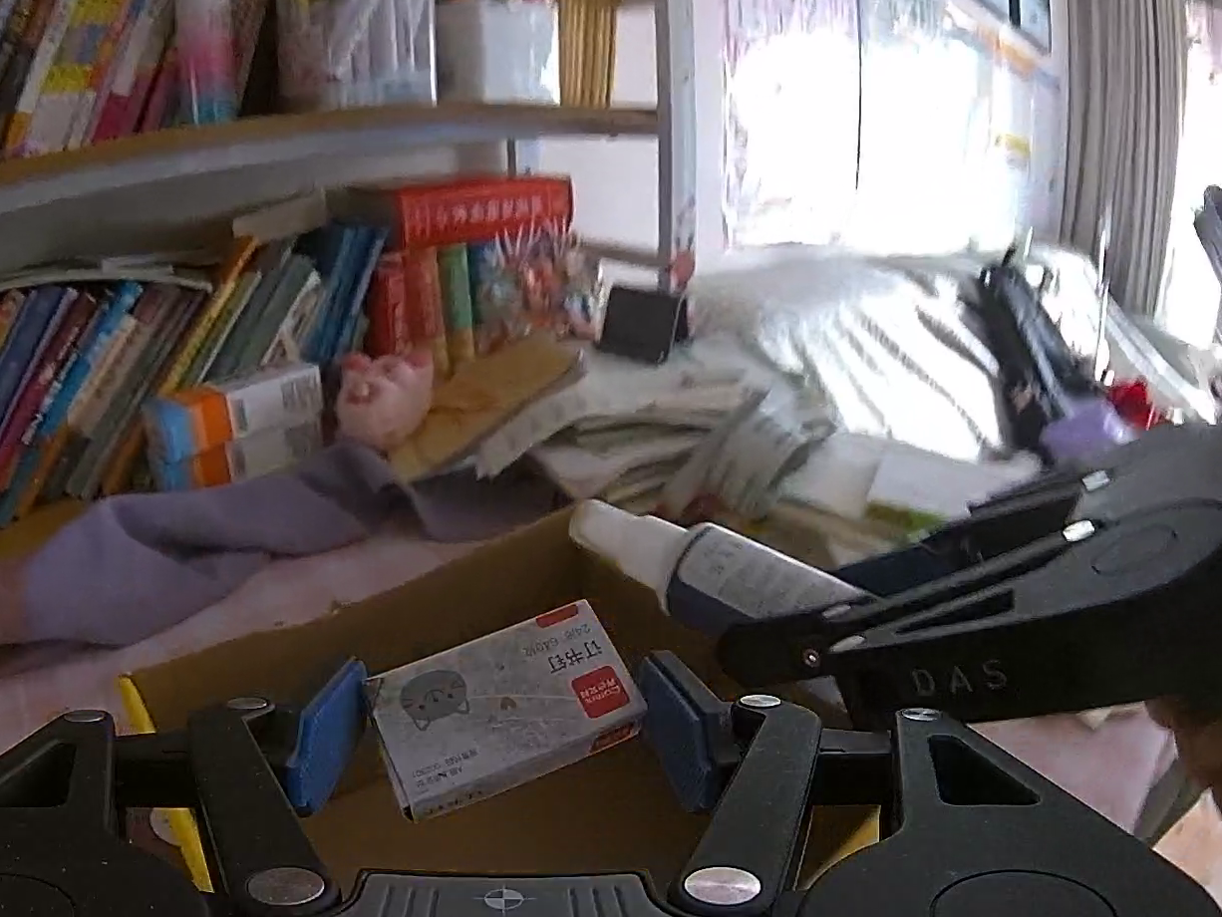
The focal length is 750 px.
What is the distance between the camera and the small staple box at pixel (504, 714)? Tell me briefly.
I'd estimate 141 mm.
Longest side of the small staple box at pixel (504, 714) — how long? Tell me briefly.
Maybe 52 mm.
